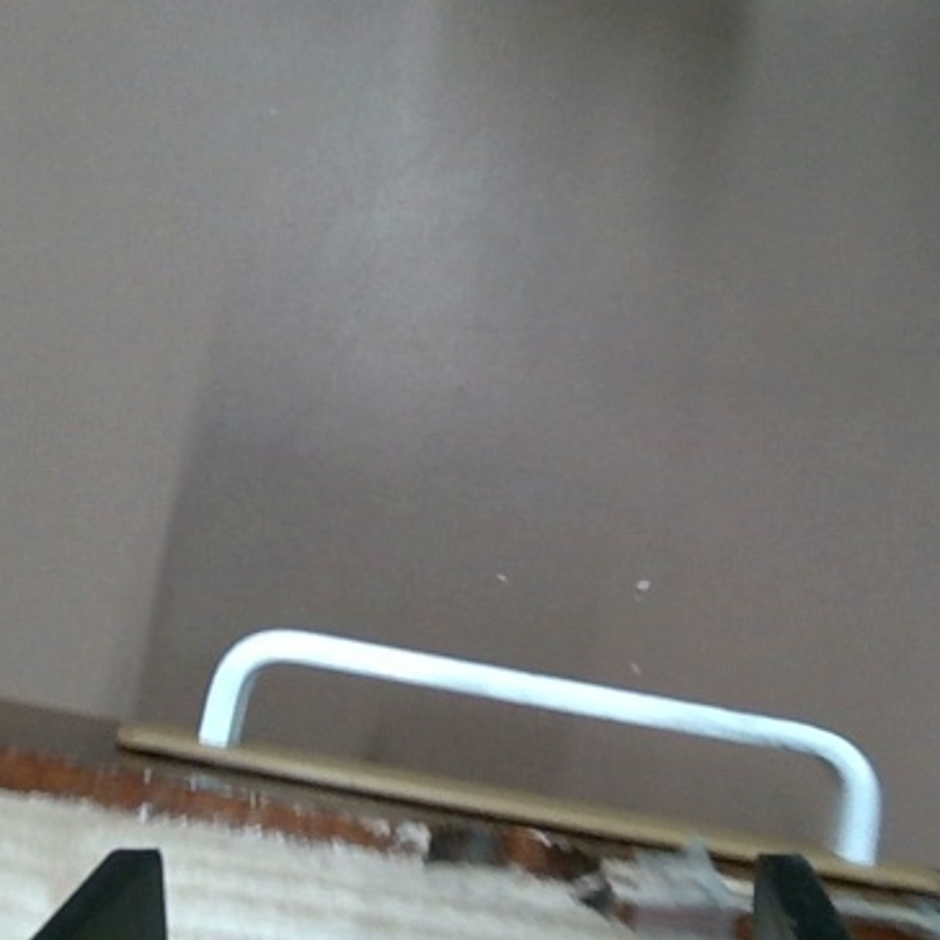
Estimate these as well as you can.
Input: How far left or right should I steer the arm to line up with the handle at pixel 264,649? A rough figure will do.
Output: 5 centimetres left
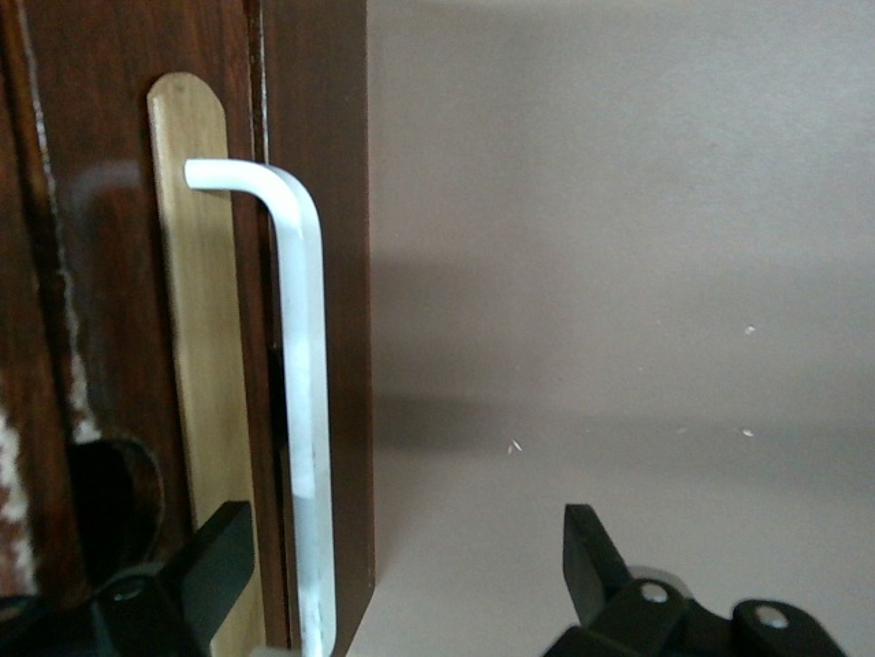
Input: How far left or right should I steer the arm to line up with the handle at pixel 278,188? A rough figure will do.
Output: 3 centimetres left
